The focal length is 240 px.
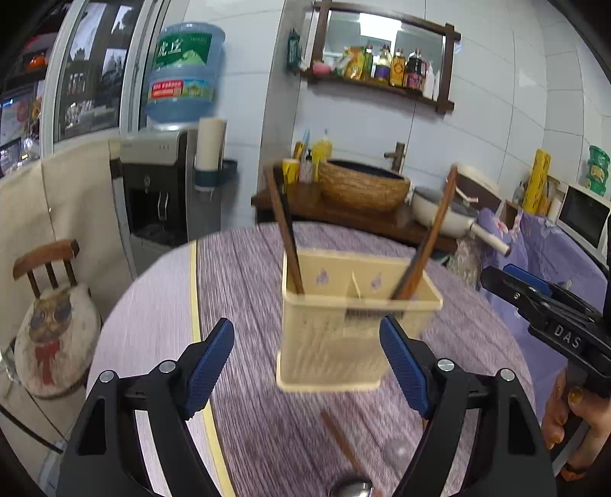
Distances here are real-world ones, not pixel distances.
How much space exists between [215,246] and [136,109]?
2.457 feet

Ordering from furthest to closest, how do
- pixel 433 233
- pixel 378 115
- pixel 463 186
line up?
pixel 378 115 > pixel 463 186 > pixel 433 233

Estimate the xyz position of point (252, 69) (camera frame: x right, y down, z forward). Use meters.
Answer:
(-0.195, -0.678, 0.633)

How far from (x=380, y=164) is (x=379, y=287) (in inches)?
39.79

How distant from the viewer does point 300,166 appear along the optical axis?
3.396 ft

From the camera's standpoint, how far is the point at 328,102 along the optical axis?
0.977 meters

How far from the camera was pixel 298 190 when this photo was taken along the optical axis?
95.8 centimetres

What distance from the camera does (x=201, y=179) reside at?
0.656m

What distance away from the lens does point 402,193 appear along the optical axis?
2.586 ft

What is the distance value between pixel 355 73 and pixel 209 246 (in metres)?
0.973

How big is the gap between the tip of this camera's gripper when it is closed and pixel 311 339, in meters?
0.067

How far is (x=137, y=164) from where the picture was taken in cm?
59.6

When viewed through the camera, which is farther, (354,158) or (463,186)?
(354,158)

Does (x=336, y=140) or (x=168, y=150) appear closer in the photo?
(x=168, y=150)

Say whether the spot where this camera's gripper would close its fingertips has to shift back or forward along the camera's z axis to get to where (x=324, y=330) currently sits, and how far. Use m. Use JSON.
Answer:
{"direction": "forward", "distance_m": 0.051}

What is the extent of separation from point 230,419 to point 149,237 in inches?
32.26

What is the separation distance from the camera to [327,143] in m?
1.032

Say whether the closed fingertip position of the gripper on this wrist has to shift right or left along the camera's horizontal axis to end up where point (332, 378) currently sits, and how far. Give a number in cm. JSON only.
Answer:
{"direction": "right", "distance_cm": 3.0}

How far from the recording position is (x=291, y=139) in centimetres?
109.5

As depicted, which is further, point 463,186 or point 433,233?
point 463,186

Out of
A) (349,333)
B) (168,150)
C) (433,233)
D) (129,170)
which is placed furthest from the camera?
(129,170)

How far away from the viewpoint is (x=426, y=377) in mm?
68

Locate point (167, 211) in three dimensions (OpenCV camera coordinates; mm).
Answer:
(-469, -154, 682)

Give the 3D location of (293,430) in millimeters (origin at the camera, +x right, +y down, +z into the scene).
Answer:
(-13, 185, 200)

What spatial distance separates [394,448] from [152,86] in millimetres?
1024

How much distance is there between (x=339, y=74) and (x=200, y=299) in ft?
3.490

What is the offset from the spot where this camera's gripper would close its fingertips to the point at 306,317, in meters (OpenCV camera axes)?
(0.000, 0.011, 0.041)
